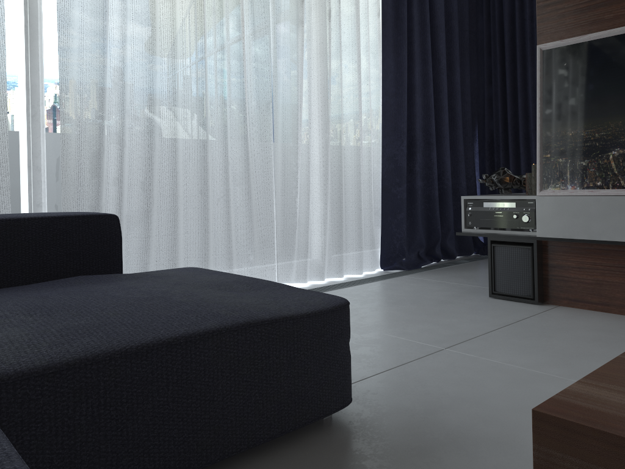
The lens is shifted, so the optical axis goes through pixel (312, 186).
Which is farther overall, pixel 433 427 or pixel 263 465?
pixel 433 427

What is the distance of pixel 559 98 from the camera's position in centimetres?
243

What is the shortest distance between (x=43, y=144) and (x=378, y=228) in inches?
82.7

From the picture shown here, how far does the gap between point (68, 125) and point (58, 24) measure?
16.4 inches

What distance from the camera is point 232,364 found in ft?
3.53

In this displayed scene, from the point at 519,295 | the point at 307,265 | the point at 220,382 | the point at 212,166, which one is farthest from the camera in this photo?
the point at 307,265

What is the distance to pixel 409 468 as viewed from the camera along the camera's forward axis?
109 cm

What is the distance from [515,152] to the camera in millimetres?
4103

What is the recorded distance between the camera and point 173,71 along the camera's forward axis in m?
2.57

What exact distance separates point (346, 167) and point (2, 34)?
1.98 meters

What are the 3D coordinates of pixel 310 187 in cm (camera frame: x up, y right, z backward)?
(0, -1, -320)

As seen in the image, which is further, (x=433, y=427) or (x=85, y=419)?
(x=433, y=427)

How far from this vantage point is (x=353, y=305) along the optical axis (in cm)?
259

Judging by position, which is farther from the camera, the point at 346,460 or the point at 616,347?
the point at 616,347

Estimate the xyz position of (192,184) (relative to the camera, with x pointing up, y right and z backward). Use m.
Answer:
(0.01, -0.59, -2.65)

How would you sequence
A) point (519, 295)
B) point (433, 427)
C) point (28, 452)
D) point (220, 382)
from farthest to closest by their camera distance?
point (519, 295)
point (433, 427)
point (220, 382)
point (28, 452)

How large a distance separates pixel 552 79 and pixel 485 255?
6.71 feet

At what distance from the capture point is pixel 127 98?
2460 millimetres

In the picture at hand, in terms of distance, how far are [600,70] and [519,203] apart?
695 mm

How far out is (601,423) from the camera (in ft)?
1.68

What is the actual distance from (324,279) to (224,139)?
1.04 meters

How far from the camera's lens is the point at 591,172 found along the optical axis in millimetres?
2322

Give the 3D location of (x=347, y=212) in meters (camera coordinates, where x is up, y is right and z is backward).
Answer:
(-0.17, 0.22, -3.40)
